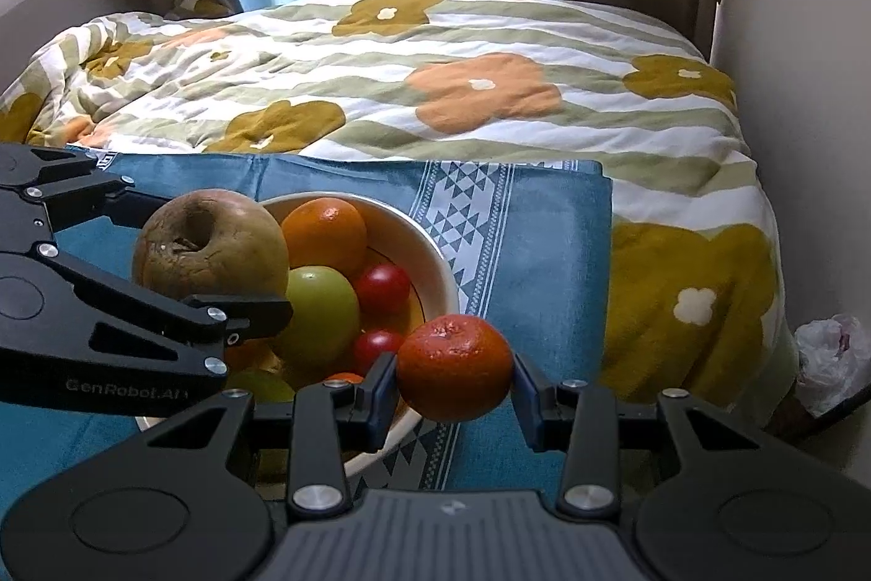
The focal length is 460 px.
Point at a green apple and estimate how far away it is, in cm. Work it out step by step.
Location: (322, 299)
Endpoints: (309, 366), (332, 269)
Size in the image = √((332 - 309)² + (366 - 269)²) = 100 px
Physical size ≈ 5.2 cm
Depth = focal length · physical size / size in the image = 460 · 5.2 / 100 = 23.9 cm
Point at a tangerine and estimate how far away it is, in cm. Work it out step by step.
Location: (453, 364)
Endpoints: (396, 368), (512, 368)
Size in the image = 512 - 396 = 116 px
Physical size ≈ 3.4 cm
Depth = focal length · physical size / size in the image = 460 · 3.4 / 116 = 13.5 cm
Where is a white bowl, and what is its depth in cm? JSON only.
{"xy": [398, 238], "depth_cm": 28.2}
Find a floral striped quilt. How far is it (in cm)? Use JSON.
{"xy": [422, 75], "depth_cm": 84.6}
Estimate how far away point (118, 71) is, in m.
1.01
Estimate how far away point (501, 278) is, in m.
0.29
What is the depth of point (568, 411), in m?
0.10
